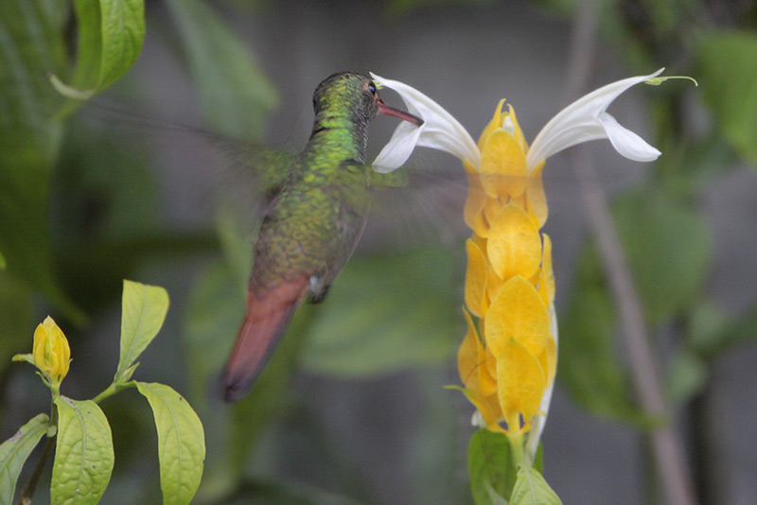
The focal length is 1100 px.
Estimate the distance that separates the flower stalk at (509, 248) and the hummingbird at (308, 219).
0.078 m.
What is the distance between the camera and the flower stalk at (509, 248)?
0.242 m.
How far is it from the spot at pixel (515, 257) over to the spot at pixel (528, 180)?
0.017 m.
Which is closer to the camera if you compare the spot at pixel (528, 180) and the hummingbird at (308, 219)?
The spot at pixel (528, 180).
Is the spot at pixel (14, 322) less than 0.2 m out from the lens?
No.
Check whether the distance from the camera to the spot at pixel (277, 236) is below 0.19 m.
No.
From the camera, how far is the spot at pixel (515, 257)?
0.242 m.
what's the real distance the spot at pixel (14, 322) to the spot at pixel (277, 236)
0.128 m.
